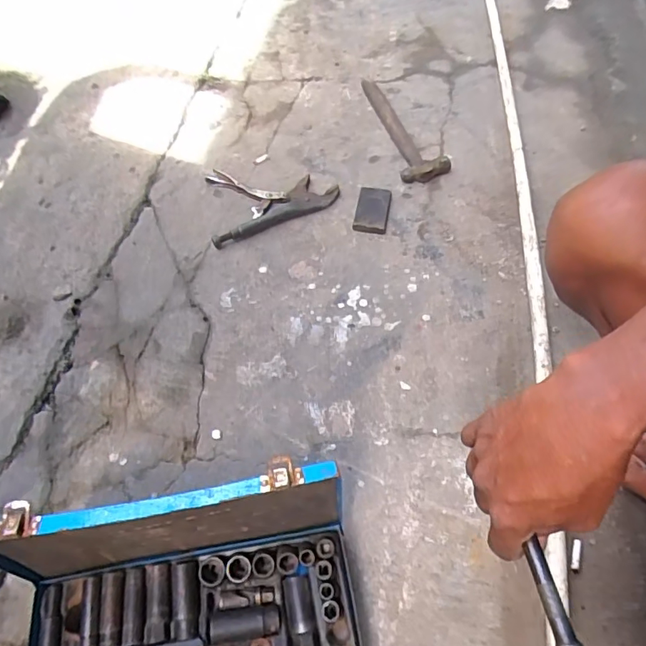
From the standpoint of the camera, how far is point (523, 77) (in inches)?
36.61

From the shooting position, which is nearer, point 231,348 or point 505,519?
point 505,519

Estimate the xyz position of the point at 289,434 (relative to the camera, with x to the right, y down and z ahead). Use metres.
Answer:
(-0.041, 0.136, 0.580)

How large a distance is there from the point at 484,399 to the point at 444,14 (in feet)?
2.913

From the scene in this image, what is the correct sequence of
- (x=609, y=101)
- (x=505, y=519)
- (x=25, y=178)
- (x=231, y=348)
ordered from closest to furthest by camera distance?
1. (x=505, y=519)
2. (x=231, y=348)
3. (x=25, y=178)
4. (x=609, y=101)

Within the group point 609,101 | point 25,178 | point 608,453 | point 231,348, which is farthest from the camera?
point 609,101

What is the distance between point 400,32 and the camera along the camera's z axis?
101.5cm

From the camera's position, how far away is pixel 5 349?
0.636 metres

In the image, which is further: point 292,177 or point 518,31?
point 518,31

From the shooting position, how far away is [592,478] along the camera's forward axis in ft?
0.882

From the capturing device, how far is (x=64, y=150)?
0.836 metres

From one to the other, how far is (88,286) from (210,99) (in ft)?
1.455

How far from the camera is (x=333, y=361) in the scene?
63.3 cm

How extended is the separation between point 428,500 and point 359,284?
12.18 inches

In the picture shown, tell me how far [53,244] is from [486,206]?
0.690 metres

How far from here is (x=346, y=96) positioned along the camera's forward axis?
921 mm

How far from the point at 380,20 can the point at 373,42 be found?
8.4 centimetres

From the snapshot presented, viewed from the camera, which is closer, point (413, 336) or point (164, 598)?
point (164, 598)

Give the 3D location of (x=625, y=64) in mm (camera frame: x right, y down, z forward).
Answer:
(590, -504, 924)

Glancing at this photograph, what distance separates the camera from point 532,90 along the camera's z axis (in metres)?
0.908

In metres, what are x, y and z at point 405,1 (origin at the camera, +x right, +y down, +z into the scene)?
(0.186, -0.725, 1.069)

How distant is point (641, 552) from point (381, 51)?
972 mm

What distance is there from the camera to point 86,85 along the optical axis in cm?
91.9
